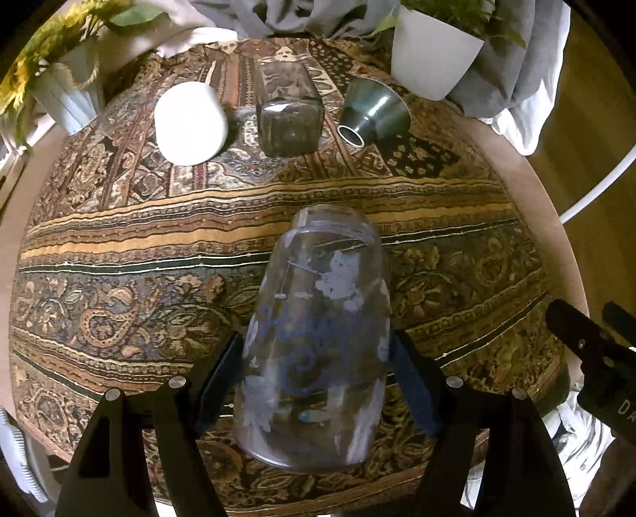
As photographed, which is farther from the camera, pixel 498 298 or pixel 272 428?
pixel 498 298

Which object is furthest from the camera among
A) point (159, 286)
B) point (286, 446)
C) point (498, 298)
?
point (498, 298)

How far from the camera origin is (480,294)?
0.575ft

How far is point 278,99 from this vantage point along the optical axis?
155 mm

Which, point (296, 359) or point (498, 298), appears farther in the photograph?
point (498, 298)

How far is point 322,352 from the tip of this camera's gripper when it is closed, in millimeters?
45

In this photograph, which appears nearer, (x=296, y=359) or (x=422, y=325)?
(x=296, y=359)

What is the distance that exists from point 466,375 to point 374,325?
0.121 m

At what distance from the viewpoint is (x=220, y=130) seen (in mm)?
169

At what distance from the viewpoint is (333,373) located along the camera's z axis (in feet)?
0.273

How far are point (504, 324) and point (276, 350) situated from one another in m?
0.202

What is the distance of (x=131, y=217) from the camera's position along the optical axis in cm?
16.8

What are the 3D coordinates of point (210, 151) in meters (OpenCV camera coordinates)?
(-0.091, -0.103, 0.181)

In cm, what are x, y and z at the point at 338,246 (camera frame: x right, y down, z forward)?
(1.0, -1.0, 10.7)

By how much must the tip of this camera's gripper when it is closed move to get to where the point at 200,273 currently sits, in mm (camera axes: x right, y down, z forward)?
(-80, -32, 27)

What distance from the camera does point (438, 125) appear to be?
0.266 m

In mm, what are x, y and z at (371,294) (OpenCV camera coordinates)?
(24, 11, 101)

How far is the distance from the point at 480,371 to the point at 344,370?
145mm

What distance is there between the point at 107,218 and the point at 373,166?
0.261 meters

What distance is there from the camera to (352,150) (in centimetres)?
22.0

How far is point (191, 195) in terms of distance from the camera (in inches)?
7.12

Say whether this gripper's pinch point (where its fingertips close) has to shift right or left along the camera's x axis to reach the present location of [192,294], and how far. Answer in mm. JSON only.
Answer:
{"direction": "left", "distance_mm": 84}

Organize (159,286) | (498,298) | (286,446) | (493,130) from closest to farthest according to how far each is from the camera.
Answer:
1. (286,446)
2. (159,286)
3. (498,298)
4. (493,130)

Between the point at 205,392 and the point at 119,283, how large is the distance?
0.471ft

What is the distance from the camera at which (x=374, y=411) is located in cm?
8.4

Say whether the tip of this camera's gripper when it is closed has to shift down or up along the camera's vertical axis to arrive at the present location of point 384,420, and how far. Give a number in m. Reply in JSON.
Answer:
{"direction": "down", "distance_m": 0.065}

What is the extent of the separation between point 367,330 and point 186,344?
11.7cm
